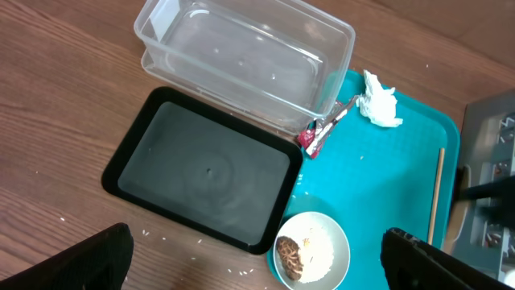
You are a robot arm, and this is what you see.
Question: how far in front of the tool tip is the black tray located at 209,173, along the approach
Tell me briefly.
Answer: Around 11.7in forward.

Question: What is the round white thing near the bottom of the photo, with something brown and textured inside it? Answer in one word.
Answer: Bowl

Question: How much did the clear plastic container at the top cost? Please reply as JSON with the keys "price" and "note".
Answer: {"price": null, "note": "The photo can't show what the container cost."}

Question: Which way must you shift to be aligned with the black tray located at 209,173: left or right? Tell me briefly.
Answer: Looks like left.

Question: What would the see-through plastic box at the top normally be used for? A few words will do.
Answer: Storing or holding things

